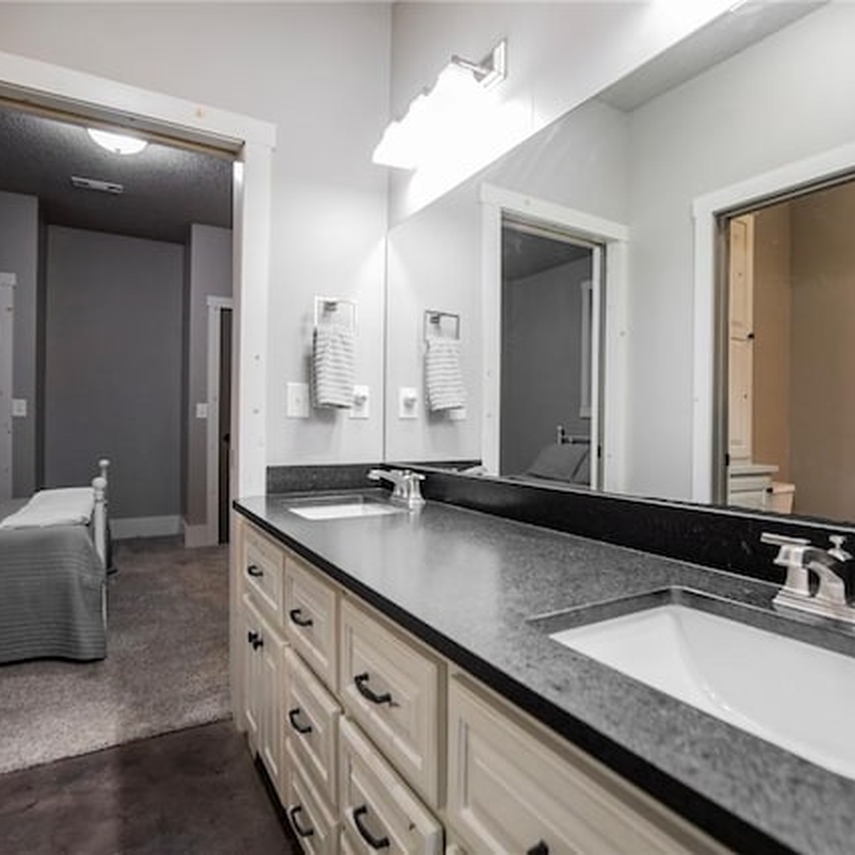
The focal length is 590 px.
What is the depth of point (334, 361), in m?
2.10
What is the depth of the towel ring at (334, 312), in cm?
216.6
